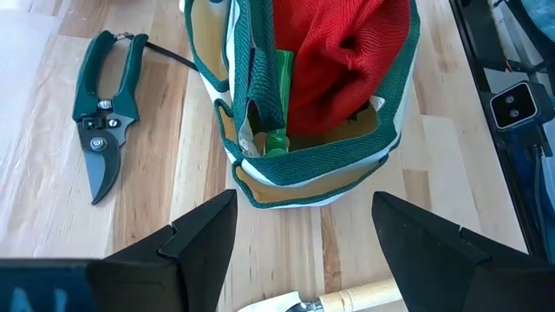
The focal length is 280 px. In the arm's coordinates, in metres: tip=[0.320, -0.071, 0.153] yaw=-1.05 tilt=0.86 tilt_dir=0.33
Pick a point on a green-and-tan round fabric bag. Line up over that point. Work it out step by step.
Green-and-tan round fabric bag: at (295, 187)
Where the gripper would land: (254, 260)
Error right in the picture ~ 0.004 m
Error up in the picture ~ 0.022 m
Picture right, in the arm's axes = (cos(yaw), sin(yaw)) = (cos(-1.05), sin(-1.05)) = (0.498, -0.867)
Picture up, in the arm's axes = (-sin(yaw), cos(yaw)) = (0.867, 0.498)
Move = error right * picture right + error up * picture up = 0.004 * (0.498, -0.867) + 0.022 * (0.867, 0.498) = (0.021, 0.007) m
Target = tip + move = (0.320, -0.071) + (0.021, 0.007) = (0.341, -0.064) m
Distance to move = sqrt(0.021**2 + 0.007**2) = 0.022 m
Lined up to begin with (within 0.02 m)? 0.022 >= 0.02, so no
